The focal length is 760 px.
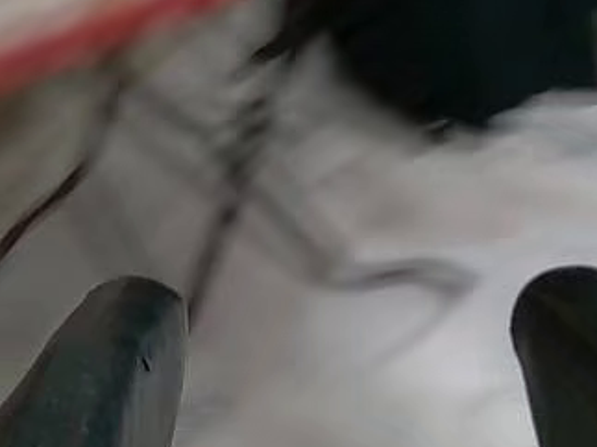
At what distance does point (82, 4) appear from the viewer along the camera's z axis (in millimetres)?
343

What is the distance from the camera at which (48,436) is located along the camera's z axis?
6.2 centimetres

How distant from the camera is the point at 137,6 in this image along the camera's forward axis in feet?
1.17

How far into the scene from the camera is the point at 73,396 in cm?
6.7
